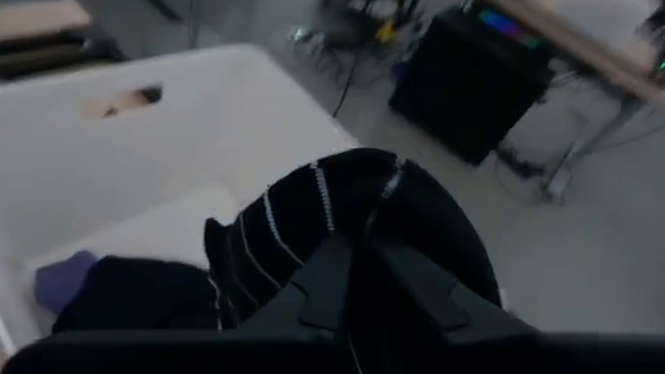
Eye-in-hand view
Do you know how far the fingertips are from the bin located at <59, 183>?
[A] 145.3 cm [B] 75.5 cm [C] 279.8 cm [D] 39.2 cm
[D] 39.2 cm
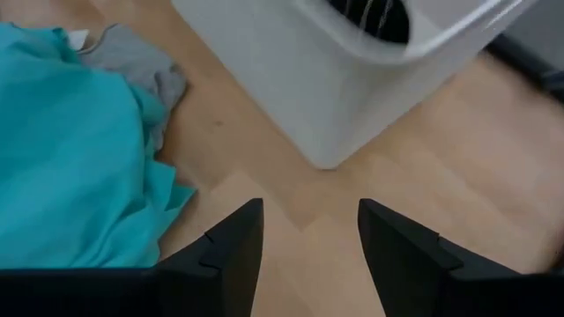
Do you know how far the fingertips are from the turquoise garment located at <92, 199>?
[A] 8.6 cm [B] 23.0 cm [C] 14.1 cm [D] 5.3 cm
[B] 23.0 cm
